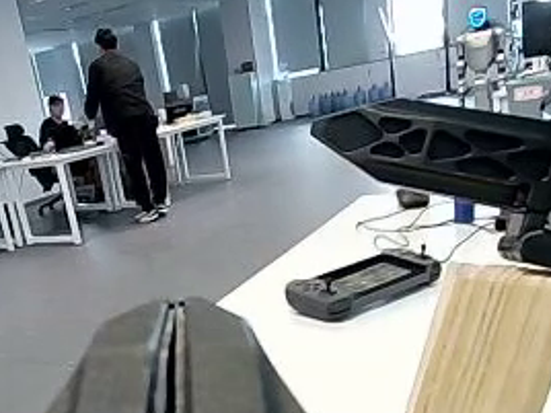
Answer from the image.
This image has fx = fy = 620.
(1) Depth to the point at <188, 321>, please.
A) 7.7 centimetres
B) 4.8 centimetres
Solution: A
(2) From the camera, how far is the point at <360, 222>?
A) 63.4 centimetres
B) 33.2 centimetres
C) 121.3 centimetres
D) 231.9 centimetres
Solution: C
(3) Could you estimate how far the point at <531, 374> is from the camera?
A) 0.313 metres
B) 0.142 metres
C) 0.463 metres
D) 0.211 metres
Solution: D
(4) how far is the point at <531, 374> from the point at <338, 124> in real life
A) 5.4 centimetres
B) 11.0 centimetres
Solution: B
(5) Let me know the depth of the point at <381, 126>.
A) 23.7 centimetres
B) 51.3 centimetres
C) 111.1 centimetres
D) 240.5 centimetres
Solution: A
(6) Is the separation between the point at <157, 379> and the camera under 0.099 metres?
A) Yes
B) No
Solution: A
